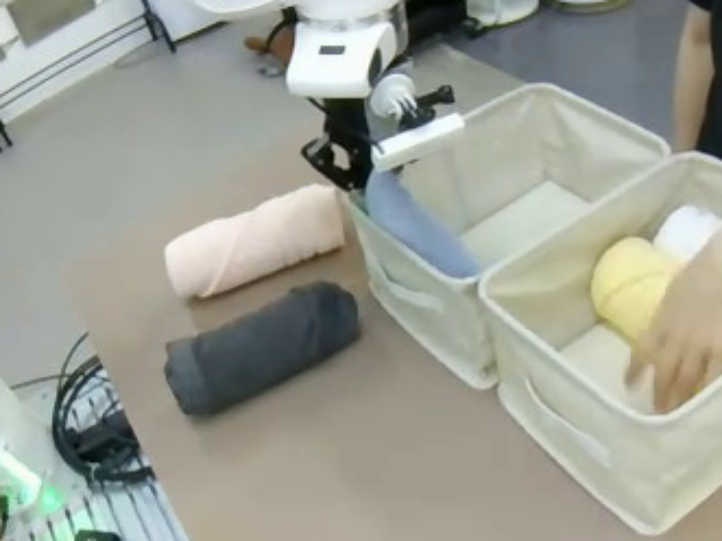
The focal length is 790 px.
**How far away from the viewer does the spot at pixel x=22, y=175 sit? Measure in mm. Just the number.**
3531

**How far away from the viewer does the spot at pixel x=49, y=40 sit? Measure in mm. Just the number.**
4009

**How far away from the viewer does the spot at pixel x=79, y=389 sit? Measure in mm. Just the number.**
1060

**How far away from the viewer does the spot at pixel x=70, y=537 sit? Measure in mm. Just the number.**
929

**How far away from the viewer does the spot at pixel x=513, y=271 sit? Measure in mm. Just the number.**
669

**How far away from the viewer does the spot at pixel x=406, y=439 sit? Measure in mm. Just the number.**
728

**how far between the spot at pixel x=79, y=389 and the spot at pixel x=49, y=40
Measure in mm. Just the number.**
3533

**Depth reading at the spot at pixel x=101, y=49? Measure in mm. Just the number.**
4192

